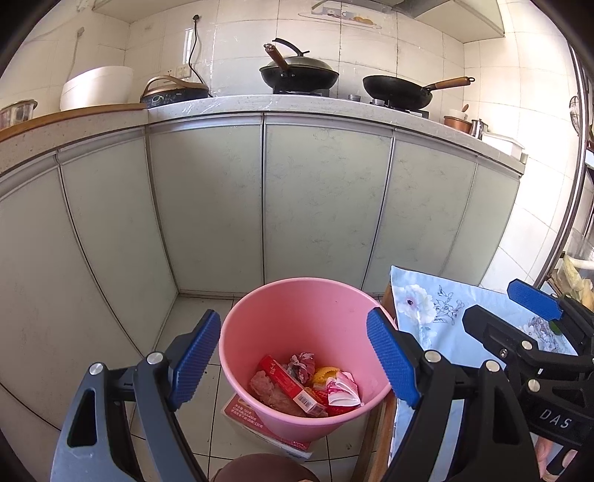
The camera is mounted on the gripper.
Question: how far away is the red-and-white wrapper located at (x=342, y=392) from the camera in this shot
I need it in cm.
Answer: Approx. 30.6 centimetres.

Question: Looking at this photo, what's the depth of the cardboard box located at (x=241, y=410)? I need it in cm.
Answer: Approx. 36.3 centimetres.

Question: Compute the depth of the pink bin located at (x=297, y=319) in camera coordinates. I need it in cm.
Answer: Approx. 38.2 centimetres.

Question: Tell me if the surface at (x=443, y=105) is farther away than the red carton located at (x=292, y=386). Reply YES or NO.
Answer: YES.

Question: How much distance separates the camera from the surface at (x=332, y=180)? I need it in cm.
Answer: Approx. 67.7 centimetres.

